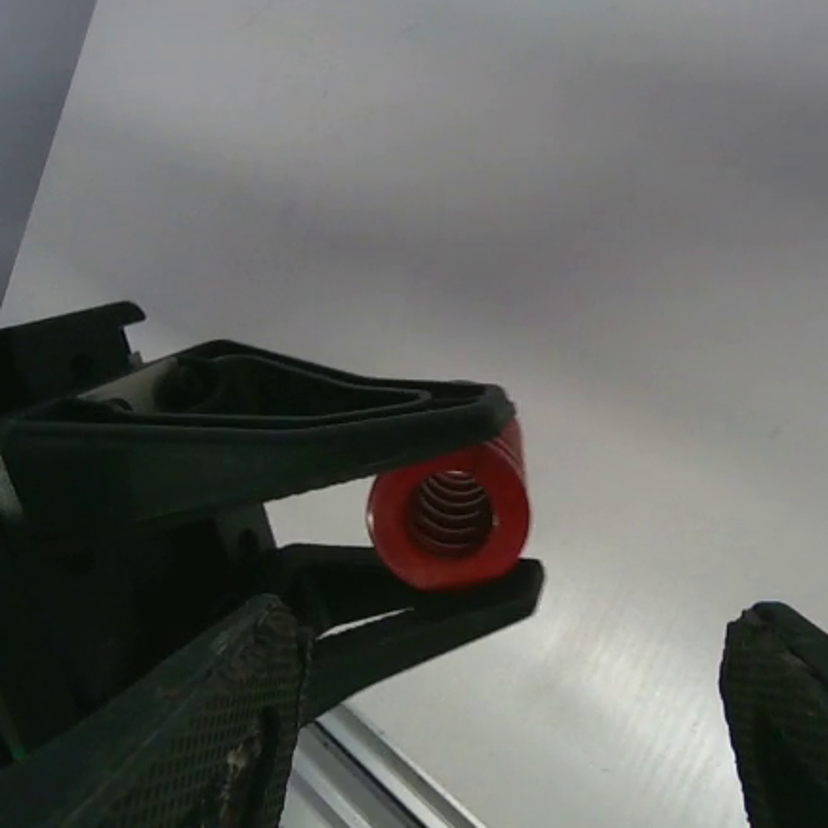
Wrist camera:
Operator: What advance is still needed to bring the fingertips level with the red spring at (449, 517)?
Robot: 41mm
